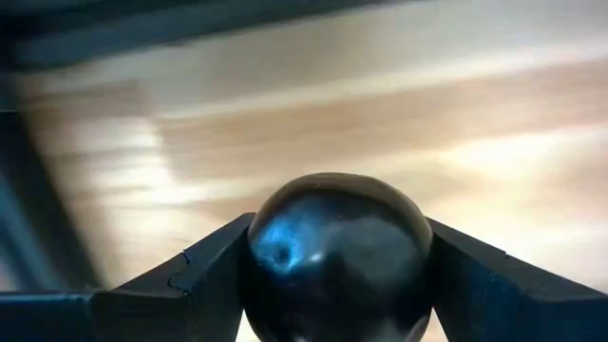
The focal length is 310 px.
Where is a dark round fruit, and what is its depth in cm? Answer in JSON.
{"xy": [336, 286], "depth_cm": 7.2}
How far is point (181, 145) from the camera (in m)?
0.12
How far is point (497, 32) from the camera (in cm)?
10.6
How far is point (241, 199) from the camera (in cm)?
12.9
